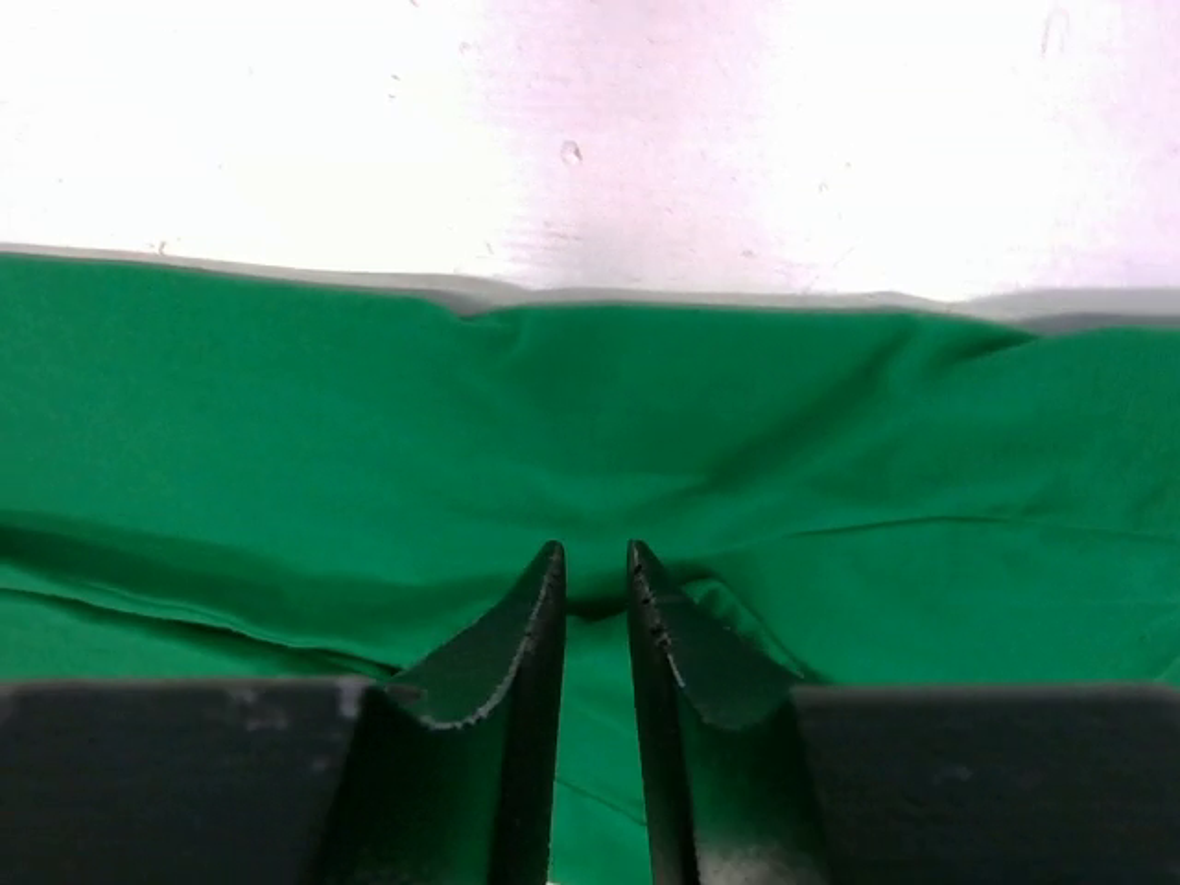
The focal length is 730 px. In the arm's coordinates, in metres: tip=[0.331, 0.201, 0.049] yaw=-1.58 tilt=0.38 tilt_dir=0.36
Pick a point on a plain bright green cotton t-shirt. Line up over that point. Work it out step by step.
Plain bright green cotton t-shirt: at (297, 469)
Where the gripper would land: (618, 464)
Gap right in the image ≈ -0.087 m
Gap up in the image ≈ -0.011 m
Image right, in the arm's axes = (cos(yaw), sin(yaw)) = (cos(-1.58), sin(-1.58)) = (-0.009, -1.000)
Image up, in the arm's axes = (-sin(yaw), cos(yaw)) = (1.000, -0.009)
Move = gap right × image right + gap up × image up = -0.087 × (-0.009, -1.000) + (-0.011) × (1.000, -0.009) = (-0.010, 0.087) m
New position = tip + move = (0.331, 0.201) + (-0.010, 0.087) = (0.321, 0.288) m
Length of the move = √((-0.010)² + 0.087²) = 0.088 m
Lined up before moving (within 0.02 m)? 0.088 ≥ 0.02, so no
